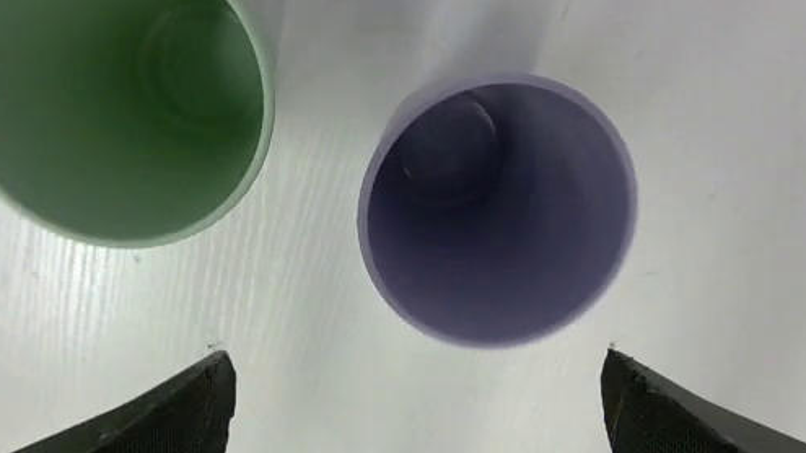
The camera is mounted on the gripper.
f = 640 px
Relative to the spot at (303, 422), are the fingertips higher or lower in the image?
higher
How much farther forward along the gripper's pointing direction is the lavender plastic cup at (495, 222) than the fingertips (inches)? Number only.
4.9
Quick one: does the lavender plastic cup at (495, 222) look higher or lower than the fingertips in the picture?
higher
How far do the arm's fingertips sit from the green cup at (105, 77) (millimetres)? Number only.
187
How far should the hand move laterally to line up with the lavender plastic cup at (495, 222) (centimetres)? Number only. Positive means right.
+3.6
